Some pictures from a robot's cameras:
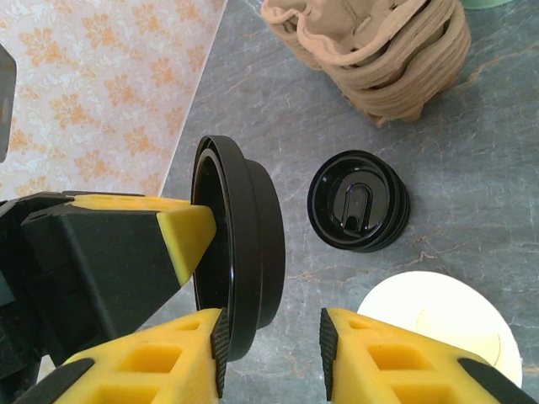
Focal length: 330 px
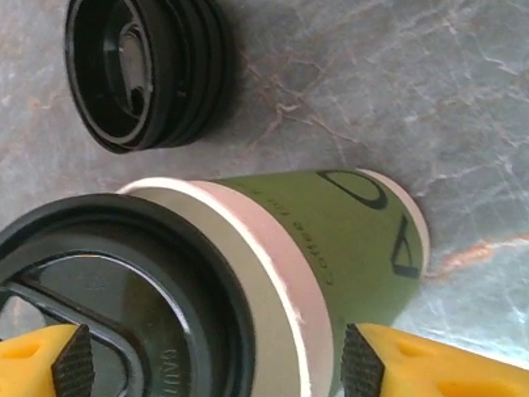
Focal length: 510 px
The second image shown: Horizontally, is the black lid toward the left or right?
left
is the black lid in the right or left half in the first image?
right
